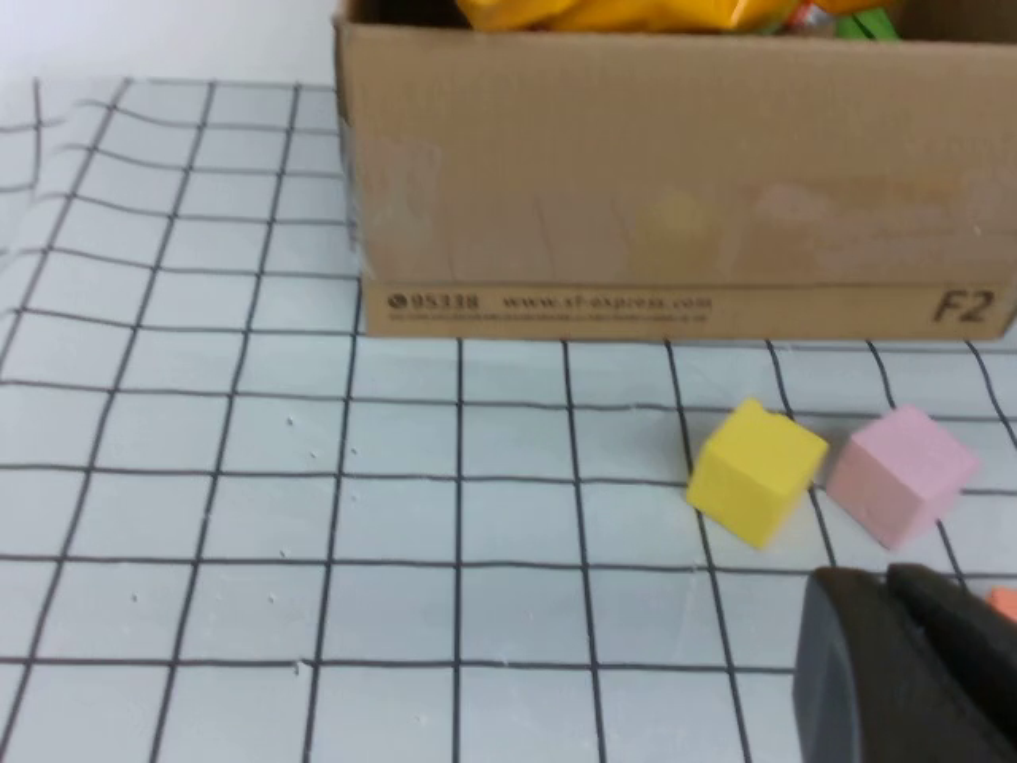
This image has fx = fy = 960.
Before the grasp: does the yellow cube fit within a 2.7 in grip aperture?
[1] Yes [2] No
1
